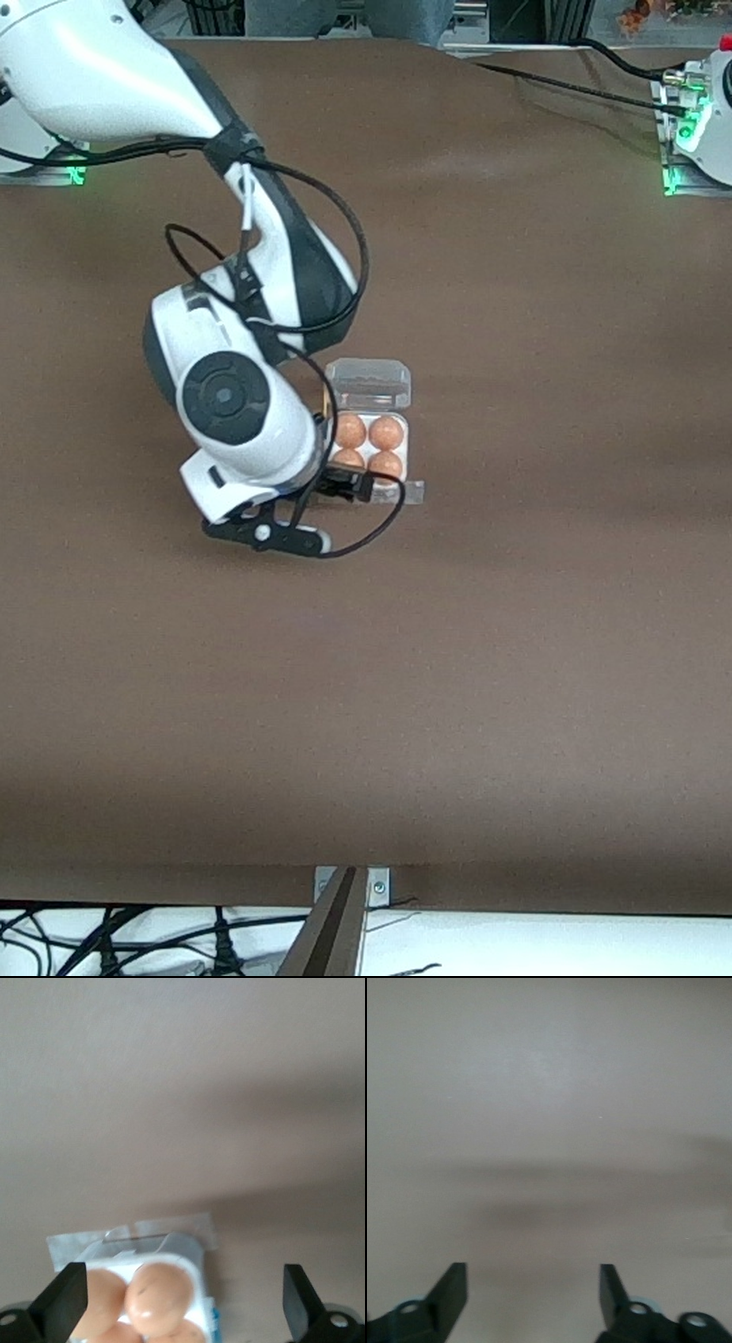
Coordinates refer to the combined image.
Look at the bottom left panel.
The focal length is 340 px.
How far should the jaws open to grab the eggs at pixel (159,1293)? Round it.

4 cm

Along the viewing direction, how far away is the eggs at pixel (159,1293)? Round it.

21 cm

